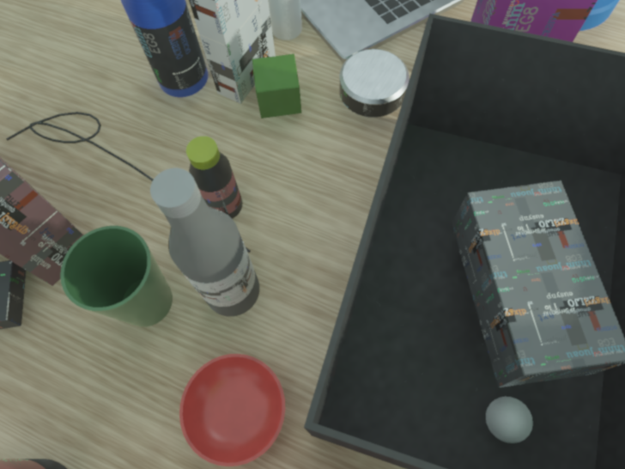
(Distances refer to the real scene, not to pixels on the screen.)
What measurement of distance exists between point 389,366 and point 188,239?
0.250m

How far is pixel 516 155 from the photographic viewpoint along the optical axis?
0.602 metres

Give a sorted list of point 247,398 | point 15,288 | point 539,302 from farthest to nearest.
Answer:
point 15,288
point 247,398
point 539,302

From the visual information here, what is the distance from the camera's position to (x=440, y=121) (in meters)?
0.602

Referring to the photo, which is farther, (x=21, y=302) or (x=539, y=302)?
(x=21, y=302)

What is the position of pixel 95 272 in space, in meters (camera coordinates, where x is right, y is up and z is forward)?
(-0.211, -0.037, 0.492)

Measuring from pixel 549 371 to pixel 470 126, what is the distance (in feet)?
1.029

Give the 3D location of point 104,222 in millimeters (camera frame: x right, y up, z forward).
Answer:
(-242, 15, 587)

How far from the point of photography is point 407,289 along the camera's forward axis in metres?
0.542

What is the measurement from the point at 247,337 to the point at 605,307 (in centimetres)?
32.7

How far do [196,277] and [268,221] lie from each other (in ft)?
0.572

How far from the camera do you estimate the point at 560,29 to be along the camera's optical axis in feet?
1.841

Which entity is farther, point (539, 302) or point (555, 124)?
point (555, 124)

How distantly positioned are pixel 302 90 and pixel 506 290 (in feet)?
1.244

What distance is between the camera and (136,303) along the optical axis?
450 millimetres

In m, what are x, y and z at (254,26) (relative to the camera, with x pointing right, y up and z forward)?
(-0.068, 0.244, 0.589)

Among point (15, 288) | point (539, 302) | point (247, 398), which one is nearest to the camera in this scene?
point (539, 302)

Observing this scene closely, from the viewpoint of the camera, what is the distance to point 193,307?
1.785 ft

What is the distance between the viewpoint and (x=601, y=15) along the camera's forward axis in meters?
0.657

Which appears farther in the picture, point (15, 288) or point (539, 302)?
point (15, 288)

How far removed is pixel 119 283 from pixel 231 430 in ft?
0.624

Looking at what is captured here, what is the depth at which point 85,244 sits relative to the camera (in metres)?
0.463

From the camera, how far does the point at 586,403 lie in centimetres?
49.2
